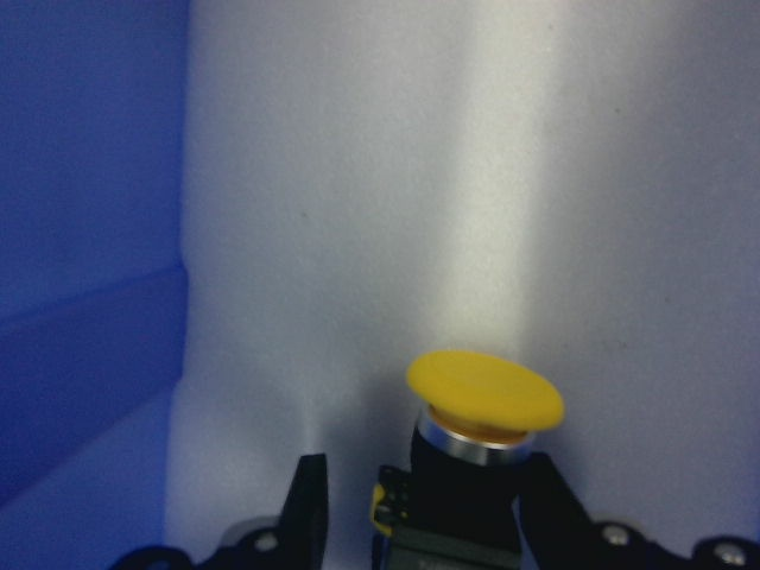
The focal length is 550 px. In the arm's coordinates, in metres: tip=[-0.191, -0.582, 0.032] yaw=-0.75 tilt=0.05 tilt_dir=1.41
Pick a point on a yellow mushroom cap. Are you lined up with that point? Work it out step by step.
Yellow mushroom cap: pixel (483, 391)
Spot straight below the gripper: (423, 483)
Gap right in the picture ≈ 0.016 m
Gap up in the picture ≈ 0.030 m
Picture right, in the arm's axes = (cos(yaw), sin(yaw)) = (cos(-0.75), sin(-0.75)) = (0.732, -0.682)
Picture up, in the arm's axes = (-sin(yaw), cos(yaw)) = (0.682, 0.732)
Move = gap right × picture right + gap up × picture up = 0.016 × (0.732, -0.682) + 0.030 × (0.682, 0.732) = (0.032, 0.011) m
Target = tip + move = (-0.191, -0.582) + (0.032, 0.011) = (-0.159, -0.571) m
Length of the move = √(0.032² + 0.011²) = 0.034 m
Lined up (within 0.02 m)? 0.034 ≥ 0.02, so no
